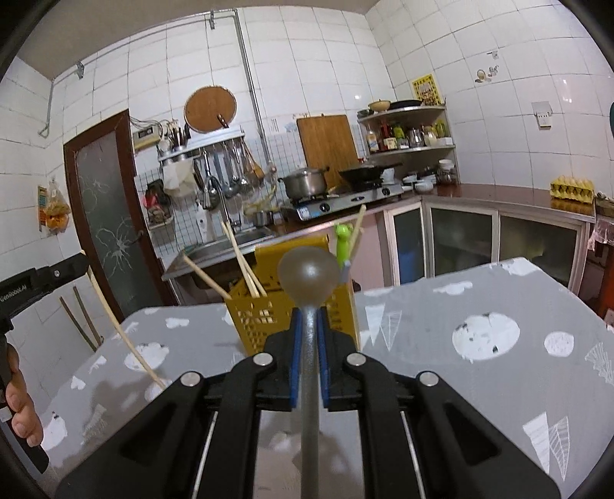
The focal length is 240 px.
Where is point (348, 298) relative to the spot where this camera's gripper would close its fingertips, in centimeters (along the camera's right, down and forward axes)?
(4.2, 1.2, 11.6)

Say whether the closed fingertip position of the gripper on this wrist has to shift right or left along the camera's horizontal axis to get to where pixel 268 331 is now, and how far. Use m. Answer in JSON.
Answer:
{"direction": "left", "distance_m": 0.049}

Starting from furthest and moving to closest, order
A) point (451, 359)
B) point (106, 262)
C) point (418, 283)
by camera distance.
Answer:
point (106, 262)
point (418, 283)
point (451, 359)

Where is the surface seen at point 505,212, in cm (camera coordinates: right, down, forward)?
(94.1, -18.8, 82.4)

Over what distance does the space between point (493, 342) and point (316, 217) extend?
43.32 inches

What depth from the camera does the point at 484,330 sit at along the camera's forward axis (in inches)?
10.07

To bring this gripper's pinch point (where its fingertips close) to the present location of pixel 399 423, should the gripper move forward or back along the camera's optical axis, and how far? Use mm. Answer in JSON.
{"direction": "back", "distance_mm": 85}

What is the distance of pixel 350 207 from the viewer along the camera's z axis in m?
1.306

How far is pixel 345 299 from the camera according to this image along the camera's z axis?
247 mm

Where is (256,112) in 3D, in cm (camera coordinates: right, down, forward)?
(-36.4, -98.2, 143.4)

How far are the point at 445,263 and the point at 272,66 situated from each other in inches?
74.82

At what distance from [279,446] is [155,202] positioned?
1.534 meters

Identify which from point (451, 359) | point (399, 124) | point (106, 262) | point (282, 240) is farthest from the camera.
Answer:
point (399, 124)

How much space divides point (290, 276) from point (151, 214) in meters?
1.427

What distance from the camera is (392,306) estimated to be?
0.379 metres

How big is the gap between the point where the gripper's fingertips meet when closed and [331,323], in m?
0.139

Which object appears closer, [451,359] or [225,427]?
[225,427]

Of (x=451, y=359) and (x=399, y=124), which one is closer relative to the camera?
(x=451, y=359)

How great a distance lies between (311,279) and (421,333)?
0.255m

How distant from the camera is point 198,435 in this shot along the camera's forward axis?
0.045 m

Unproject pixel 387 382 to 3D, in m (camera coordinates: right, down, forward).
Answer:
(0.024, 0.040, 0.062)

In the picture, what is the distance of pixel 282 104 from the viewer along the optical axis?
148.9 centimetres

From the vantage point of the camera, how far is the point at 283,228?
4.063 feet

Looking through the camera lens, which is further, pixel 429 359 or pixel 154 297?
pixel 154 297

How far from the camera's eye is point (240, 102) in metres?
1.381

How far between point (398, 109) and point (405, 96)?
0.493 metres

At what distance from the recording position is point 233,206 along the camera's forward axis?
1485 mm
